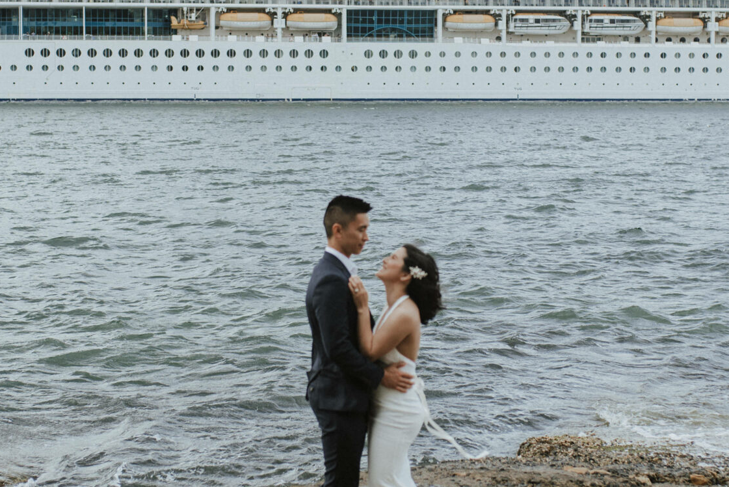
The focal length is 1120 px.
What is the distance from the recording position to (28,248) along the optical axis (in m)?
17.0

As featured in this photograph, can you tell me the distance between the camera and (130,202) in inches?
863

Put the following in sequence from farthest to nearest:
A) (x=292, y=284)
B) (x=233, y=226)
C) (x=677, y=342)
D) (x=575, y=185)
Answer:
(x=575, y=185) → (x=233, y=226) → (x=292, y=284) → (x=677, y=342)

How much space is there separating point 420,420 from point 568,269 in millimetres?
11103

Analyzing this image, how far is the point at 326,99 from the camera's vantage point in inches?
2164

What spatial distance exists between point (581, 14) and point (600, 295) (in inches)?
1810

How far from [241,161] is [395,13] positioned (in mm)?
29137

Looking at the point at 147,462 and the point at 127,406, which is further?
the point at 127,406

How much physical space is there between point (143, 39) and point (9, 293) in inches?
1691

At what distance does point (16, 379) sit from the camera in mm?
10161

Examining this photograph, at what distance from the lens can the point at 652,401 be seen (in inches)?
369

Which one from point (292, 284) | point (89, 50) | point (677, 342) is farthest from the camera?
point (89, 50)

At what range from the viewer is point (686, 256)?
53.4 ft

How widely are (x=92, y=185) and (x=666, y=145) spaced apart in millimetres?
18604

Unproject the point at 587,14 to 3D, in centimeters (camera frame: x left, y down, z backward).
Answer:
(-1164, -1192, -5728)

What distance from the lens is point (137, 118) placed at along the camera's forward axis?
46268mm

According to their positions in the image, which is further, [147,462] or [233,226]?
[233,226]

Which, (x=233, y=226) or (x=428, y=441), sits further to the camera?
(x=233, y=226)

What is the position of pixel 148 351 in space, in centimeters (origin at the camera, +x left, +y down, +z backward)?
(209, 103, -1109)

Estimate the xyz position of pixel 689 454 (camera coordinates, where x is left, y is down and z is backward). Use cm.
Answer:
(-225, 145, -775)

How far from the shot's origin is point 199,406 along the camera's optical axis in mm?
9214

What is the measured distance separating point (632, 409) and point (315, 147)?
24860 millimetres

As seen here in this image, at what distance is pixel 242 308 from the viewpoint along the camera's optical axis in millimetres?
12821
